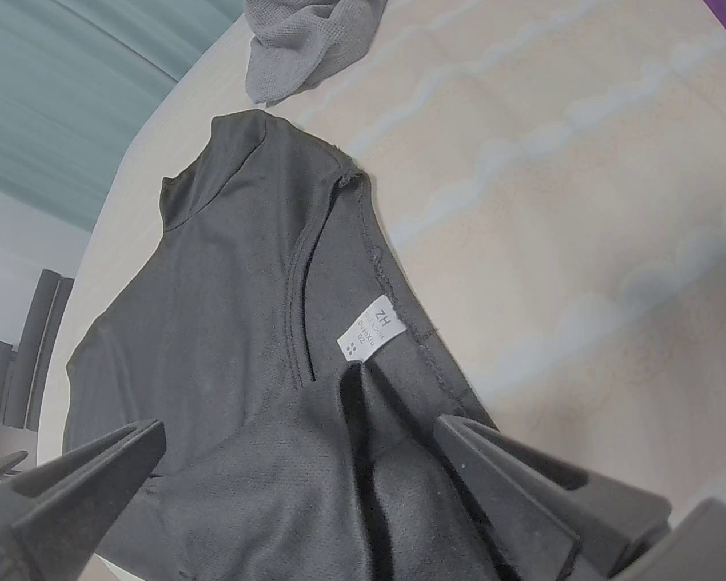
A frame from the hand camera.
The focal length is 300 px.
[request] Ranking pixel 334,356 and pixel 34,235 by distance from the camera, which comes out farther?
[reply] Pixel 34,235
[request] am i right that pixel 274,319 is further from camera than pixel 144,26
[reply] No
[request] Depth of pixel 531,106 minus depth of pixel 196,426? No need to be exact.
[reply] -4cm
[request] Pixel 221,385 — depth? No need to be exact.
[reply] 17cm
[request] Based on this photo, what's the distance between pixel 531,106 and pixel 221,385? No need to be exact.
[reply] 24cm
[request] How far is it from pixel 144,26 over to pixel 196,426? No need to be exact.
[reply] 171cm
